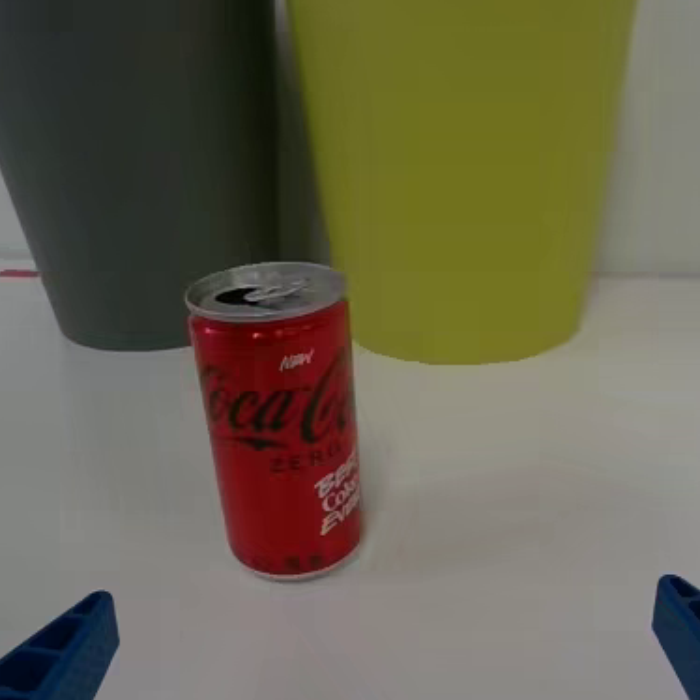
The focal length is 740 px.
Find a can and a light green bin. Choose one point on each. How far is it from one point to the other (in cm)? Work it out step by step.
Can: pixel (277, 422), depth ~ 22.9 cm
Light green bin: pixel (466, 109), depth ~ 34.9 cm
Gap across the image ~ 16.2 cm
Depth gap = 34.9 - 22.9 = 12.0 cm
Total distance = sqrt(gap across the image**2 + depth gap**2) = sqrt(16.2**2 + 12.0**2) = 20.2 cm
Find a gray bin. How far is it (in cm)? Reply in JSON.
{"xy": [126, 130], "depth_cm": 39.6}
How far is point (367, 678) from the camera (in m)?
0.224
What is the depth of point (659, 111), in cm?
49.4
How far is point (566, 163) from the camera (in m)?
0.376
